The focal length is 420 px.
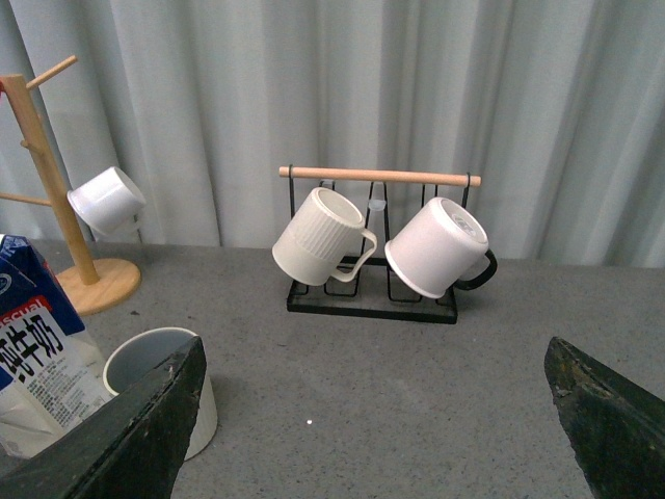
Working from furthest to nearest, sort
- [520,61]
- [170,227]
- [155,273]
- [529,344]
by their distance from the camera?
[170,227] → [155,273] → [520,61] → [529,344]

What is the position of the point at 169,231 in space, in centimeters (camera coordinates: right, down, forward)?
(-27.8, -4.0, 70.3)

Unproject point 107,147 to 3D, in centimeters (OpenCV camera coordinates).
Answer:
(-34.8, -16.6, 63.4)

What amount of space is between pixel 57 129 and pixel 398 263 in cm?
52.9

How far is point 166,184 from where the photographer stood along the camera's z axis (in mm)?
649

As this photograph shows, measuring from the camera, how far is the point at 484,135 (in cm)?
62.4

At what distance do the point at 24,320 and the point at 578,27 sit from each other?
0.650 m

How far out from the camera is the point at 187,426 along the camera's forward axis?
0.290ft

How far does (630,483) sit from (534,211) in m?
0.636

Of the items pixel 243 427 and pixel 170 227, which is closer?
pixel 243 427

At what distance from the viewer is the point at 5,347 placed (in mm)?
270

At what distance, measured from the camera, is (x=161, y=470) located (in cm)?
7.9

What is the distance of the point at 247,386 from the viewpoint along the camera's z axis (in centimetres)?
44.9

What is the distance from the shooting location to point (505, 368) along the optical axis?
470mm

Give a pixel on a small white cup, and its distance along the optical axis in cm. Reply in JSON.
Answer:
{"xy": [106, 200], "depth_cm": 52.7}

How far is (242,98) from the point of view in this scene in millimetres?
584

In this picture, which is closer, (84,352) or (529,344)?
(84,352)

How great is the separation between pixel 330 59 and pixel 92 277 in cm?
45.8
